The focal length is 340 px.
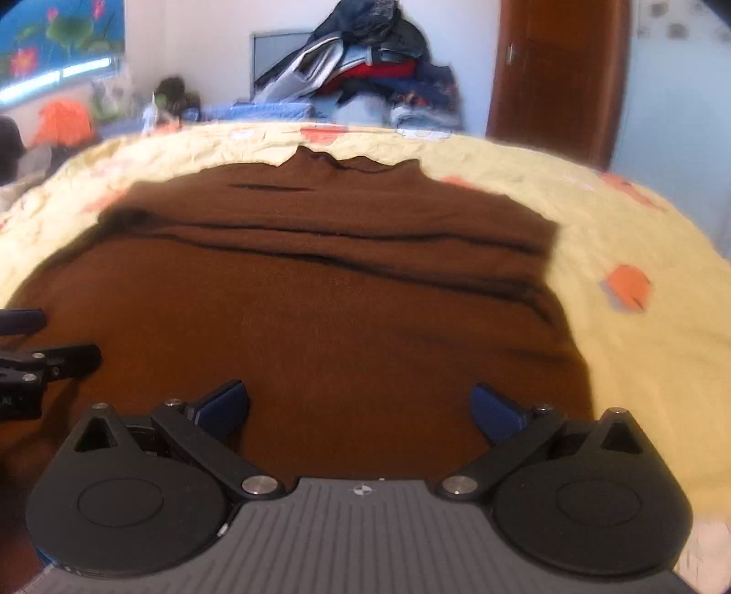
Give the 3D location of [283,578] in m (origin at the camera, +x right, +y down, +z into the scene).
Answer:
(-0.011, 0.037, 0.035)

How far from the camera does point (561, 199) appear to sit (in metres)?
0.360

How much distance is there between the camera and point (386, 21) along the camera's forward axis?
145.8 cm

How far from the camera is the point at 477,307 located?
188mm

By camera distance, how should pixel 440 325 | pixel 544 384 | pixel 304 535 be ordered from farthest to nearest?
1. pixel 440 325
2. pixel 544 384
3. pixel 304 535

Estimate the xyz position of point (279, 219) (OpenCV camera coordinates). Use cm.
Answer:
(-6.3, -6.6, 25.0)

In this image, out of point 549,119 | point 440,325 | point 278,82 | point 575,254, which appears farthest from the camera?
point 549,119

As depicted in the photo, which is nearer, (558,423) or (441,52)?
(558,423)

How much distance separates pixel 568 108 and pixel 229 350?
267.4 centimetres

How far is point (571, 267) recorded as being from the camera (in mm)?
235

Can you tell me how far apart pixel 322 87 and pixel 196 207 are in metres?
1.753

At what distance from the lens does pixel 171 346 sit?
159mm

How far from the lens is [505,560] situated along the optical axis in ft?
0.120

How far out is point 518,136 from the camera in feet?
6.656

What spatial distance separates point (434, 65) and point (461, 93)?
344 mm

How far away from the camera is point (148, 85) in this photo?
6.408 ft

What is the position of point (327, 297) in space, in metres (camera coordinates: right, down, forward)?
(-0.019, -0.005, 0.192)

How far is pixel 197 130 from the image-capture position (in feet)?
2.072

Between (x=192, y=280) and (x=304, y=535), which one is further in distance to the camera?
(x=192, y=280)

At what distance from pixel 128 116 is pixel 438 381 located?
261.5cm

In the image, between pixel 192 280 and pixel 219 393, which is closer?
pixel 219 393

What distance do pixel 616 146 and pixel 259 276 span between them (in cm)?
151.7

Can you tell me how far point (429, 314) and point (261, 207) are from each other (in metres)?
0.172
